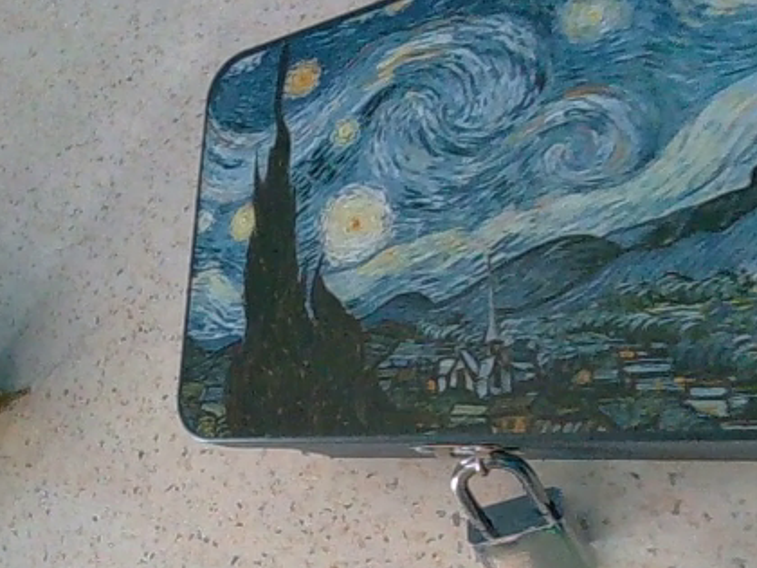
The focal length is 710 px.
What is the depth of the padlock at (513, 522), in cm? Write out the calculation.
True size ≈ 2.9 cm
Edges: (467, 538), (563, 506)
Size in the image = √((563 − 467)² + (538 − 506)²) = 101 px
Depth = focal length × true size ÷ size in the image = 710 × 2.9 ÷ 101 = 20.4 cm
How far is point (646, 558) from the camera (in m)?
0.208
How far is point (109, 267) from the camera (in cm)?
36.4
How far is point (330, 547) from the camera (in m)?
0.265
